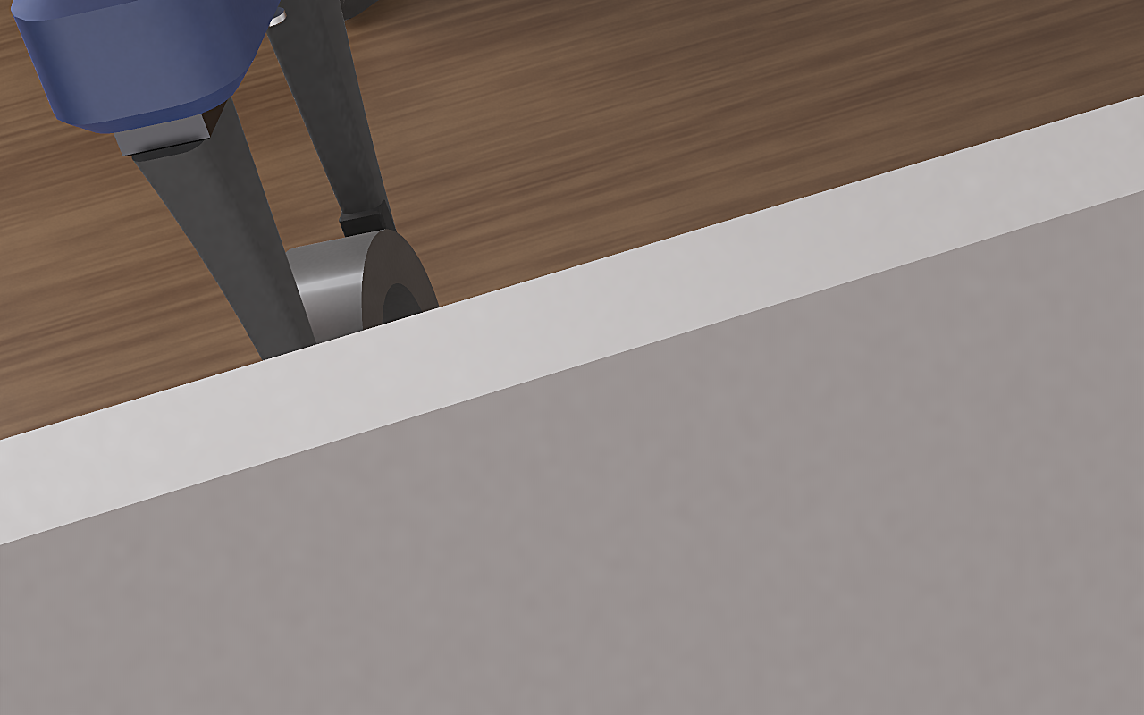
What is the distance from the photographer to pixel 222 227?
67.0cm

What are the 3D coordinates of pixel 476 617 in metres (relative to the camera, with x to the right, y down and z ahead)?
(-0.015, 0.042, 0.603)

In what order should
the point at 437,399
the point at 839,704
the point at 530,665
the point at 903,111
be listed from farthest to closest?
the point at 903,111
the point at 839,704
the point at 530,665
the point at 437,399

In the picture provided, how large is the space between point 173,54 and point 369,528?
0.106 m

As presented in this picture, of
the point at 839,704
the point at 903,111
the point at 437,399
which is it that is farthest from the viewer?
the point at 903,111

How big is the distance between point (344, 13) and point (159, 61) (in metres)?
0.484

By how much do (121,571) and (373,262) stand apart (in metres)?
0.173

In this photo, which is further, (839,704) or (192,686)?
(839,704)

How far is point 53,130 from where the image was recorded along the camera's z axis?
3.580 feet

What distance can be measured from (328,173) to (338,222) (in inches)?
12.44

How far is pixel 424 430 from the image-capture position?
0.567 m

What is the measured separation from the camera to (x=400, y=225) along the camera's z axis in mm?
1063

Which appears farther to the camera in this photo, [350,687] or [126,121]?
[126,121]

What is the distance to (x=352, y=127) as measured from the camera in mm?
743

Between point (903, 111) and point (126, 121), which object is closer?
point (126, 121)

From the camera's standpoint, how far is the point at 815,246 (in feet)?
1.937

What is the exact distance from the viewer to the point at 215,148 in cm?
66.1

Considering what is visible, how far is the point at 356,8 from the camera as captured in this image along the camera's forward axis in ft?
3.682

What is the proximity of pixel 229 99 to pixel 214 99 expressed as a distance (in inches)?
0.94

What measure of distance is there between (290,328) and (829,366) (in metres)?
0.131

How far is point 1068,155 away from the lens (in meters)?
0.605

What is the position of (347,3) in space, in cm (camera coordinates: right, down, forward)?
(-6.7, -10.5, 111.7)

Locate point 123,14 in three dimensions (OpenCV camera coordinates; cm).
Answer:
(-7.6, -5.8, 63.6)
